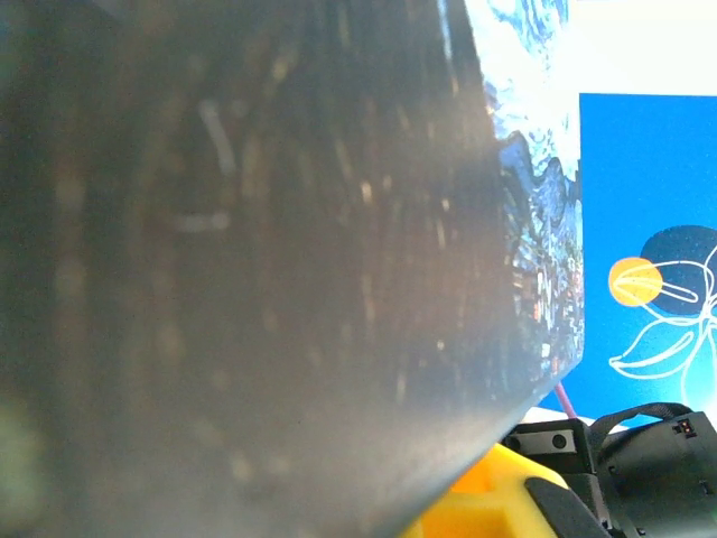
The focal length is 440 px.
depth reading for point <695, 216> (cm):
53.1
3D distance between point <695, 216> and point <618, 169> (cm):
10.4
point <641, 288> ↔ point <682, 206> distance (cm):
11.0
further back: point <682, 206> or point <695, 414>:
point <682, 206>
